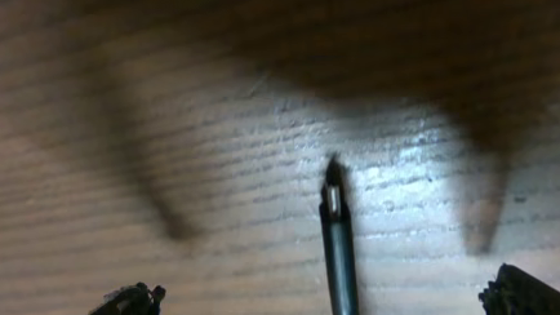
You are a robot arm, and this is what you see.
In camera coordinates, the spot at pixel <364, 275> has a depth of 4.3 inches.
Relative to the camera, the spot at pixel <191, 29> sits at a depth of 3.2 inches.
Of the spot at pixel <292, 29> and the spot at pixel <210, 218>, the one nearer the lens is the spot at pixel <292, 29>.
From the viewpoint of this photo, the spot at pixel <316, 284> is 4.5 inches away.
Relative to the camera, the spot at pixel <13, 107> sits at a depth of 3.8 inches.
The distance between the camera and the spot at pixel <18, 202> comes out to 4.5 inches.
